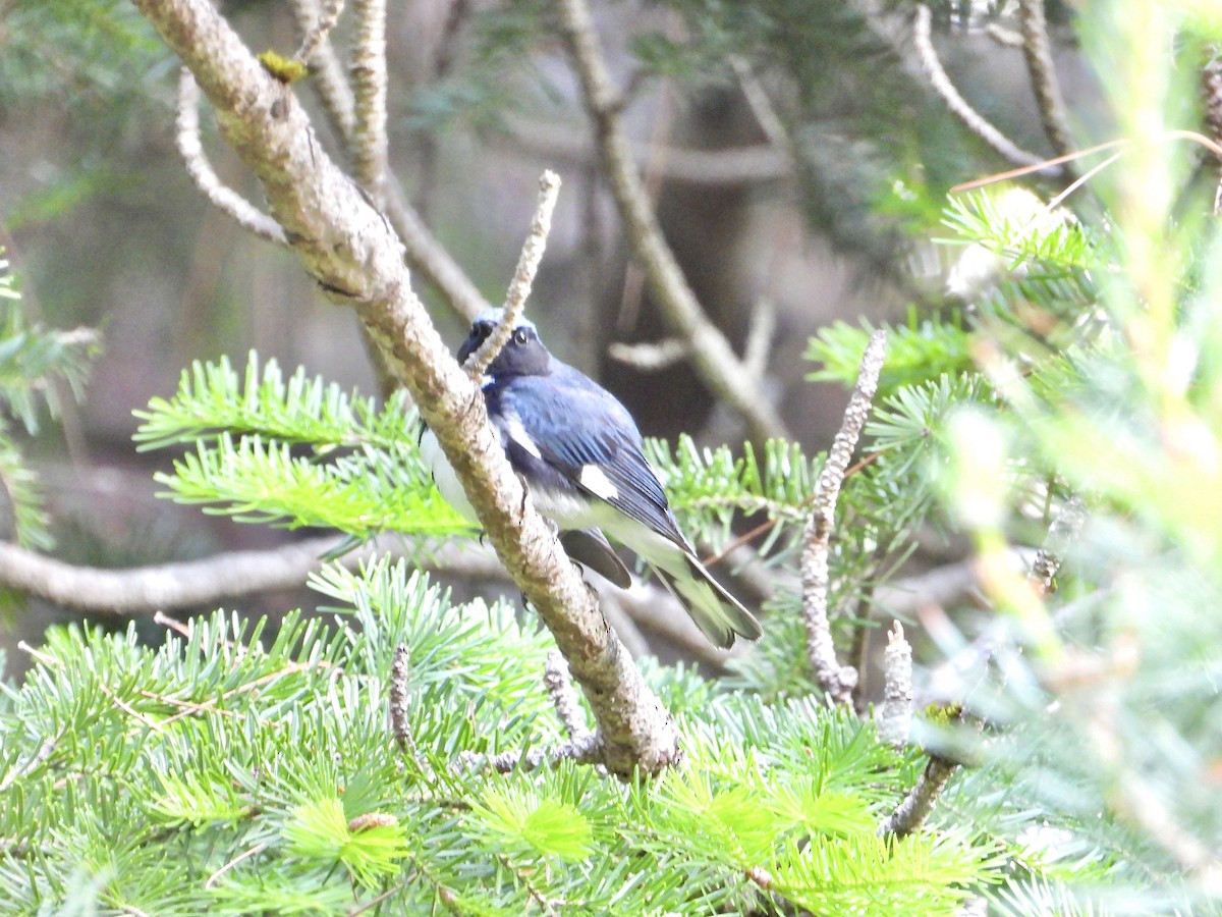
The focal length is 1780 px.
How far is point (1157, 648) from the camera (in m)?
0.284
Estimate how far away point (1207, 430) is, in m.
0.277
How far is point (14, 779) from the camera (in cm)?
35.7
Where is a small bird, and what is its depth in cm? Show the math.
Pixel: (587, 475)
Edges: (466, 337), (747, 638)
Size in the image = sqrt((747 - 466)^2 + (638 - 337)^2) = 412 px
True size: about 12.8 cm
Distance = focal length * true size / size in the image = 1780 * 12.8 / 412 = 55.3 cm
